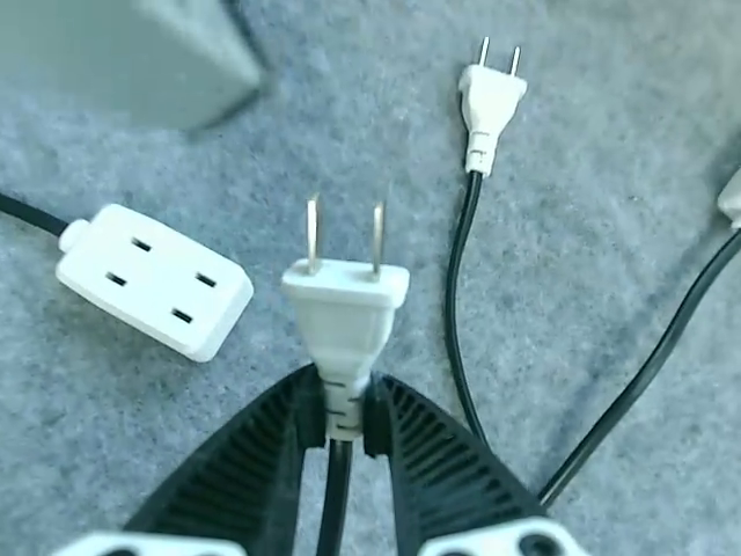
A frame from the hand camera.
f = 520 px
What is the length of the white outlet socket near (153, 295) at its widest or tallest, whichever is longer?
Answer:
5.7 cm
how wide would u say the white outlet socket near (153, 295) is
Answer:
2.9 cm
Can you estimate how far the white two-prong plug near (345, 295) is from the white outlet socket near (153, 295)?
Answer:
7.7 cm
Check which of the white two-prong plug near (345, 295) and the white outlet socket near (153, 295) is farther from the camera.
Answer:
the white outlet socket
